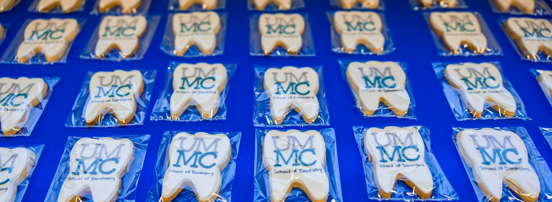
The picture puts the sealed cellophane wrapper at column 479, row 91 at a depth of 63.1cm.
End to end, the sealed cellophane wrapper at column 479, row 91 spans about 13.5cm.
